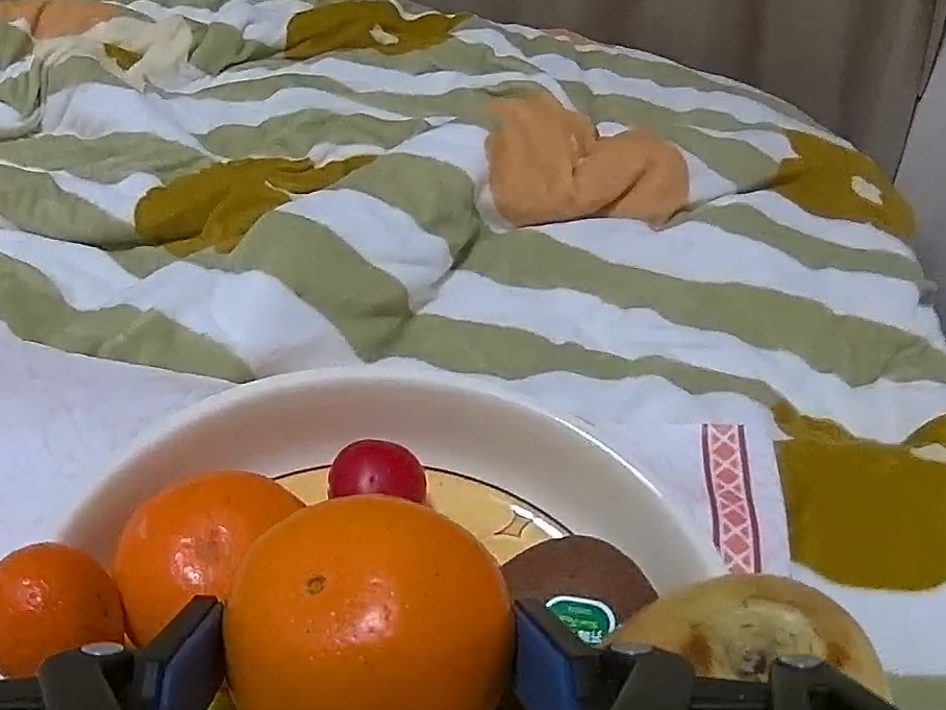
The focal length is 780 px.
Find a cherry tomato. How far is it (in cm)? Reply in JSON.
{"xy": [377, 470], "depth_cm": 22.9}
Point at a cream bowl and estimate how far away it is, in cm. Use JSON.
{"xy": [247, 423], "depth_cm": 24.2}
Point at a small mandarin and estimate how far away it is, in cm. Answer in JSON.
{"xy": [51, 608], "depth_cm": 16.4}
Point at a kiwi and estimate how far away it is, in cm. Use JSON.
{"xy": [580, 585], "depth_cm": 18.4}
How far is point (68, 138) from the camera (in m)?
0.773
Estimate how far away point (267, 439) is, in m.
0.246
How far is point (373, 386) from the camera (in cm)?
24.7
